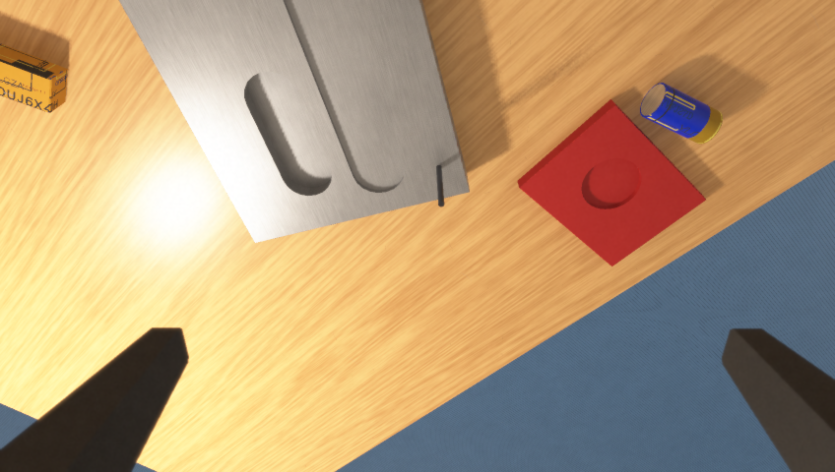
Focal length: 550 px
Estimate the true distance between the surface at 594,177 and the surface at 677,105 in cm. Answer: Approx. 8.0 cm
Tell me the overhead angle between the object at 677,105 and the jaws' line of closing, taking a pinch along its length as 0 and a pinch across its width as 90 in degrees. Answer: Approx. 25°
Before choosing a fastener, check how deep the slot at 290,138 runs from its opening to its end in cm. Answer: Approx. 1.2 cm
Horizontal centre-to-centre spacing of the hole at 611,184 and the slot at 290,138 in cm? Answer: Approx. 24.5 cm
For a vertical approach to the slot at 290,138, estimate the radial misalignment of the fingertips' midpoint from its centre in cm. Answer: Approx. 12.9 cm
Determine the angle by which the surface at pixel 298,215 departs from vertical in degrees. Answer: Approx. 90°
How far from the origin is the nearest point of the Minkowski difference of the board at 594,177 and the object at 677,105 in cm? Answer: Approx. 0.8 cm
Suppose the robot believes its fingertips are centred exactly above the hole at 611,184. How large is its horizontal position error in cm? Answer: Approx. 19.7 cm
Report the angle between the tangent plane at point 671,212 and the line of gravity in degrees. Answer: Approx. 90°
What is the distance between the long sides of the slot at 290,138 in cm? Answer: Approx. 3.7 cm
